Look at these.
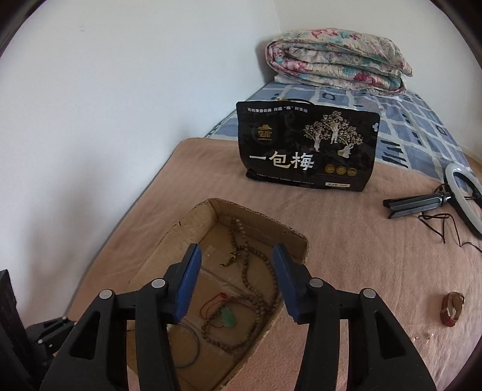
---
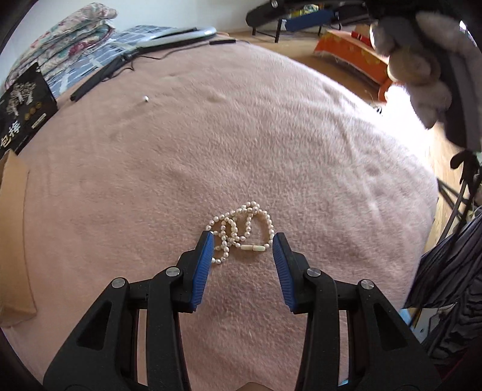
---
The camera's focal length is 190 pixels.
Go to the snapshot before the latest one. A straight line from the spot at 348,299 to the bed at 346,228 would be 22.5 centimetres long.
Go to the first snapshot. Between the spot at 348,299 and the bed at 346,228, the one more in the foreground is the spot at 348,299.
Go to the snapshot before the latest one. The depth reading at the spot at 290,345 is 16.9 centimetres.
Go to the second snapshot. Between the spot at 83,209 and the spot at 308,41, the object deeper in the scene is the spot at 308,41.
